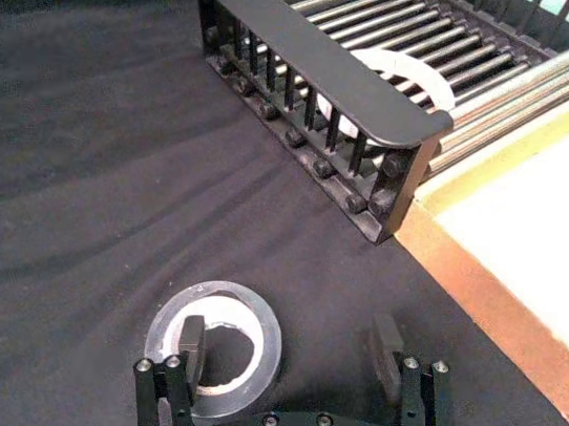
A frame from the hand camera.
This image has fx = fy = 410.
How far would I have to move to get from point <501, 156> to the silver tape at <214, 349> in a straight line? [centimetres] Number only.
19.0
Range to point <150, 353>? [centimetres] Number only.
17.7
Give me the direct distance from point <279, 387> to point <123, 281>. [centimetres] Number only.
9.9
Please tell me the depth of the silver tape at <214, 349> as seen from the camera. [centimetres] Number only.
20.0
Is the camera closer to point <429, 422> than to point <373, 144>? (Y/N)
Y
